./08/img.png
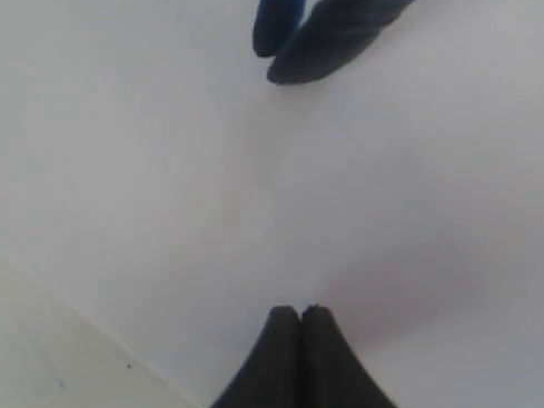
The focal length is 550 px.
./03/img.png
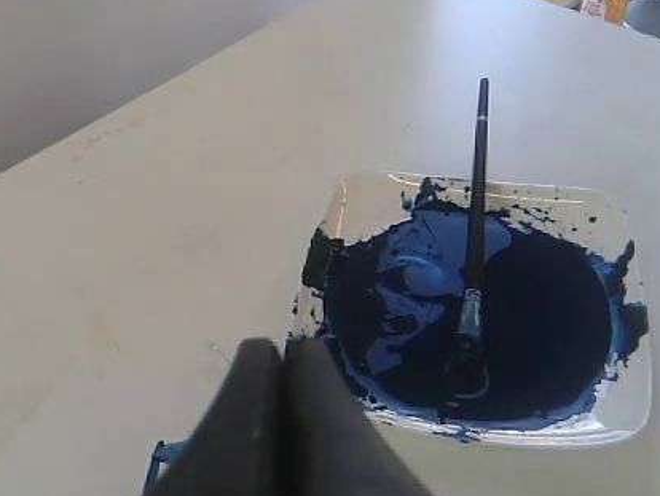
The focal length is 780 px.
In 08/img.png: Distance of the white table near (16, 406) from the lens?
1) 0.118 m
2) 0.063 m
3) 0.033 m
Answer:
1
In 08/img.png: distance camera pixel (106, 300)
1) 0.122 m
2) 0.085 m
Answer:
1
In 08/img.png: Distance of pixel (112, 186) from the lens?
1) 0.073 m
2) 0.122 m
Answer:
2
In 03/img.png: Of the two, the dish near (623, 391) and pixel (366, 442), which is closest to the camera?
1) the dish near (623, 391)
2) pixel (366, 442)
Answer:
2
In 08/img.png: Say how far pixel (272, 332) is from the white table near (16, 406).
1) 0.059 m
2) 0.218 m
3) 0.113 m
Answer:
1
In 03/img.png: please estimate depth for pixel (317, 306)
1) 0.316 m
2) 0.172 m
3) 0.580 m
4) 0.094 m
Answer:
3
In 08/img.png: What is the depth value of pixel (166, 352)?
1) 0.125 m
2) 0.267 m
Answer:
1
